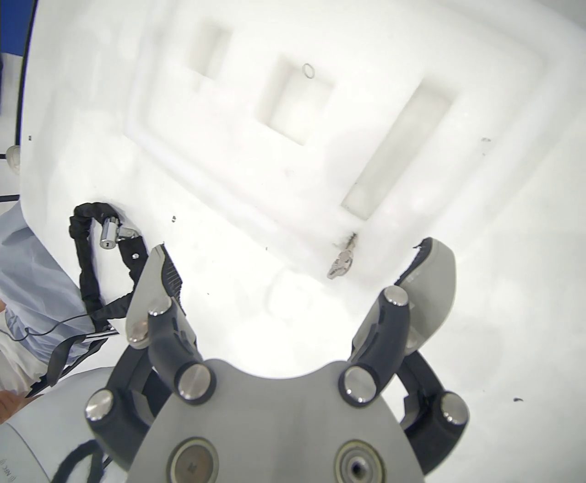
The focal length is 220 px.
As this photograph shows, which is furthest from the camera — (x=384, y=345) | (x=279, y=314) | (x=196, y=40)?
(x=279, y=314)

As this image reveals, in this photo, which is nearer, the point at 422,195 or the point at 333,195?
the point at 422,195

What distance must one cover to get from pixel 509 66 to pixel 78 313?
3.230ft

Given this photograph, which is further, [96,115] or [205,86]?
[96,115]

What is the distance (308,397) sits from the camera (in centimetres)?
5.7

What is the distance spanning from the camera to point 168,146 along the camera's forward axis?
8.23 inches

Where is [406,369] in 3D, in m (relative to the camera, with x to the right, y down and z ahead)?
(0.046, 0.052, 0.081)

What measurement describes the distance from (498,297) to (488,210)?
0.234ft

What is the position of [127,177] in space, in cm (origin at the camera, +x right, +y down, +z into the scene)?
(-22.0, -7.9, 29.8)

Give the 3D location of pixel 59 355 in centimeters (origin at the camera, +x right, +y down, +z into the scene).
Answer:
(-65.0, 35.0, 57.6)

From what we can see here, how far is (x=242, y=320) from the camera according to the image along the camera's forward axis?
271 millimetres

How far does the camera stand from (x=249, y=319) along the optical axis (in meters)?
0.267

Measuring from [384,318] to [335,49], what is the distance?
17.0cm

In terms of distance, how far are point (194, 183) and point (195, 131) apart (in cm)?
4.7

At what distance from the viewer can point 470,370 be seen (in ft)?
0.589

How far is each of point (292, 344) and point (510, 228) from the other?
0.229 metres

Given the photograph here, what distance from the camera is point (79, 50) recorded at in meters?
0.285

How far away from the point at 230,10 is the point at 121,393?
0.822 feet

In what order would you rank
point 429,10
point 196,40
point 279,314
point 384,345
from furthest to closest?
point 279,314 → point 196,40 → point 429,10 → point 384,345

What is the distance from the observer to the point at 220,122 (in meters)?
0.187

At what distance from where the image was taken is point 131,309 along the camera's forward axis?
0.086 metres

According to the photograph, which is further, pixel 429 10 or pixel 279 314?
pixel 279 314

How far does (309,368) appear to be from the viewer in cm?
24.7
